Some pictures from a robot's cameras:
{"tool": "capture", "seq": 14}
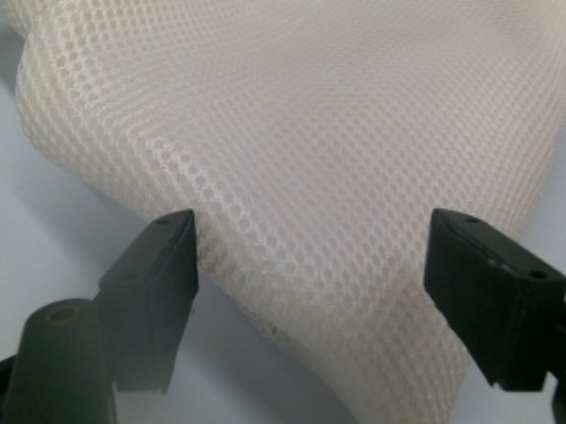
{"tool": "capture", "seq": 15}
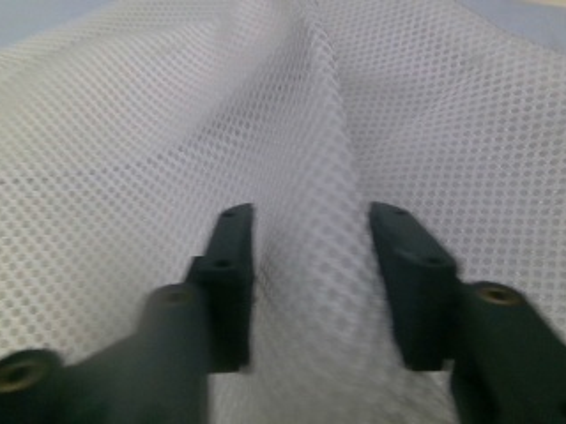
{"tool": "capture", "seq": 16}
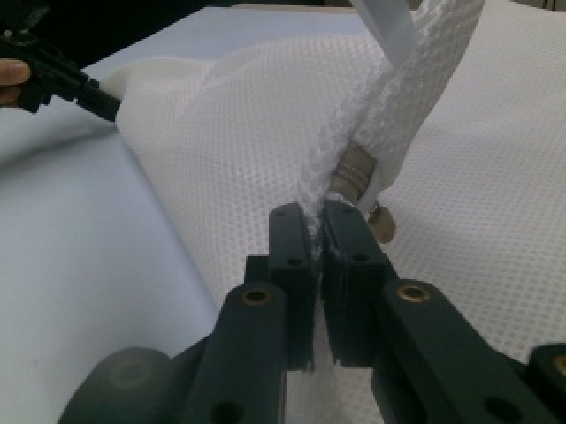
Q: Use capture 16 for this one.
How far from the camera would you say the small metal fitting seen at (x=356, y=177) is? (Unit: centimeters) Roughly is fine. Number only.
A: 13
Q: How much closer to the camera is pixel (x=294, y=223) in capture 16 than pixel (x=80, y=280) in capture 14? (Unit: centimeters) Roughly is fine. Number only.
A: 4
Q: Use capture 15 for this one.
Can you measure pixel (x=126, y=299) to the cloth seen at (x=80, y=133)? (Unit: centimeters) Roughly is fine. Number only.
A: 9
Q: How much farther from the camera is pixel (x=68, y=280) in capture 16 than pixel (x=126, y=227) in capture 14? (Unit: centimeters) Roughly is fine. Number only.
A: 9
